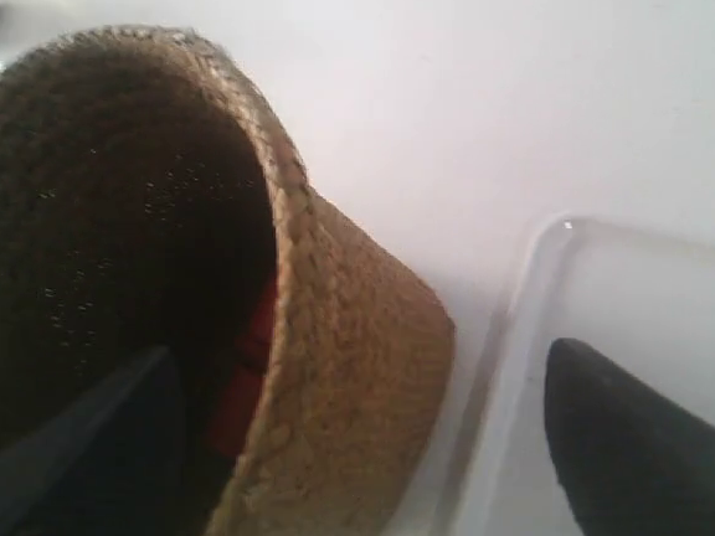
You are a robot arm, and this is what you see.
Q1. The basket wall @ <354, 395> closer than the tray @ <652, 297>?
A1. yes

Q2. Let me know the depth of pixel <125, 88>. Report lengths in centimeters. Round it. Digits only.
A2. 29

Q3. How far is pixel <29, 397> from me, looking through this camera? Report lengths in centimeters. Round it. Digits only.
A3. 36

